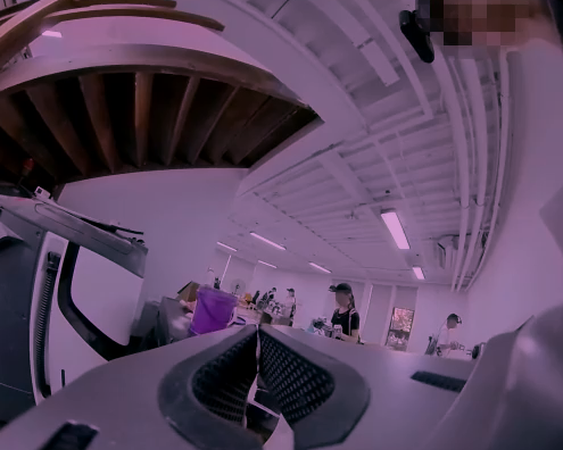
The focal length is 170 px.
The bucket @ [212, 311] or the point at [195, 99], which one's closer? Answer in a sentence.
Depth-wise, of the point at [195, 99] and the bucket @ [212, 311], the nearer is the bucket @ [212, 311].

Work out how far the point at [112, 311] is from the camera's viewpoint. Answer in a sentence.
The point at [112, 311] has a depth from the camera of 0.36 m.

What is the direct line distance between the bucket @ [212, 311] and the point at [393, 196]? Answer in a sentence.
The estimated distance from the point at [393, 196] to the bucket @ [212, 311] is 2.53 m.

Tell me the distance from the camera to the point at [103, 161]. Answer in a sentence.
The distance from the camera to the point at [103, 161] is 1.02 m.

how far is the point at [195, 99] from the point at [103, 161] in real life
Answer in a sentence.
distance from the point at [103, 161] to the point at [195, 99] is roughly 1.03 m

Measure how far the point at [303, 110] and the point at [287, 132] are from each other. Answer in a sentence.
A straight line from the point at [303, 110] to the point at [287, 132] would be 0.31 m long.

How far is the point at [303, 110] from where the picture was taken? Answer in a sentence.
Along the camera's viewing axis, the point at [303, 110] is 1.41 m out.

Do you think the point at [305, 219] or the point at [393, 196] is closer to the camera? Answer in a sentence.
Checking the point at [305, 219] against the point at [393, 196], the one with less depth is the point at [393, 196].

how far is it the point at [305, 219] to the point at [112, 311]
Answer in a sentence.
The actual distance between the point at [305, 219] and the point at [112, 311] is close to 3.39 m.

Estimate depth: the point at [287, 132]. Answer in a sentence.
The point at [287, 132] appears at a camera distance of 1.68 m.

